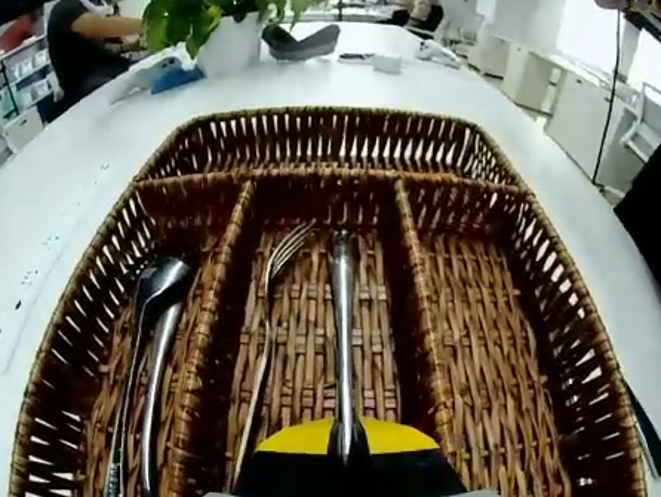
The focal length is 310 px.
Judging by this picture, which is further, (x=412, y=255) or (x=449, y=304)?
(x=449, y=304)

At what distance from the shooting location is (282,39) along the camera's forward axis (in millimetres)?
569

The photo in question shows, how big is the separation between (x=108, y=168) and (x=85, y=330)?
0.260 m

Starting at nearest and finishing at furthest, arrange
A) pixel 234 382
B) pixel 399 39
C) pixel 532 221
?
pixel 234 382, pixel 532 221, pixel 399 39

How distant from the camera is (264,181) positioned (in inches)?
6.75

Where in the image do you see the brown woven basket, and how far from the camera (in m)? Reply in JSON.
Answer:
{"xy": [113, 242], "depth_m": 0.150}

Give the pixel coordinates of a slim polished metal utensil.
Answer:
[341,324]

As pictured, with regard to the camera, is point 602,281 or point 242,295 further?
point 602,281

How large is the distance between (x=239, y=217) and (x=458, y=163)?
7.76 inches

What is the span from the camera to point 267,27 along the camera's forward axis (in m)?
0.560

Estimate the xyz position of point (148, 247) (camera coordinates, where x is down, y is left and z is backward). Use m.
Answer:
(-0.004, 0.120, -0.182)

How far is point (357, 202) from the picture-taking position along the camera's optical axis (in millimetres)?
181

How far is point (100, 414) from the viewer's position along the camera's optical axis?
109mm

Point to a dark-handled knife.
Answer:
(643, 435)

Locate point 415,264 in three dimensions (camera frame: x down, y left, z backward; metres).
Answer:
(0.006, -0.036, -0.127)

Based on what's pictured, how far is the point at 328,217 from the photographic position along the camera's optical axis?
18.9 cm

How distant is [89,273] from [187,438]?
0.106 m

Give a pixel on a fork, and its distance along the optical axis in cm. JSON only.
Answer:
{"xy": [271, 324], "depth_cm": 15.1}

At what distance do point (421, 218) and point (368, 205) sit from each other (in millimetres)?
35

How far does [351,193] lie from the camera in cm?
17.6

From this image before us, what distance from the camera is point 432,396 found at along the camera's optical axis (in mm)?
91
